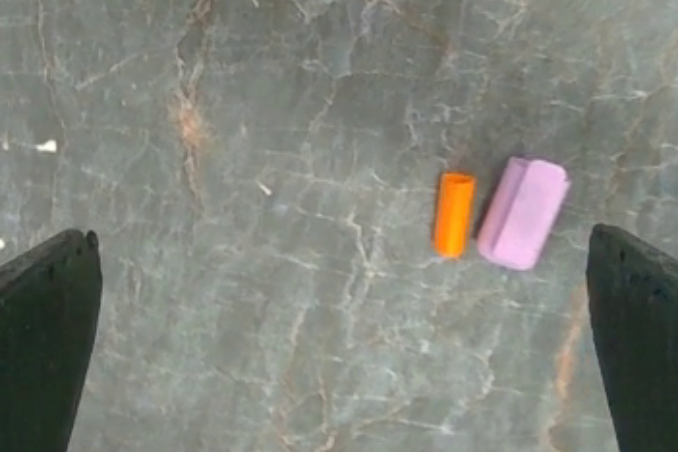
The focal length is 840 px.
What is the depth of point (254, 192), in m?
0.325
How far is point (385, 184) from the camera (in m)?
0.322
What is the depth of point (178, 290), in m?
0.338
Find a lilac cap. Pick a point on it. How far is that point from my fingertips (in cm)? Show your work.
Where the fingertips would meet: at (340, 244), depth ≈ 14.9 cm
Lilac cap: at (528, 199), depth ≈ 30.3 cm
Ahead = object depth − fingertip depth = 30.3 − 14.9 = 15.4 cm
Right of the fingertips ≈ 6.6 cm
Down from the fingertips ≈ 0.3 cm
Straight-line distance = √(ahead² + right² + down²) = √(15.4² + 6.6² + 0.3²) = 16.8 cm
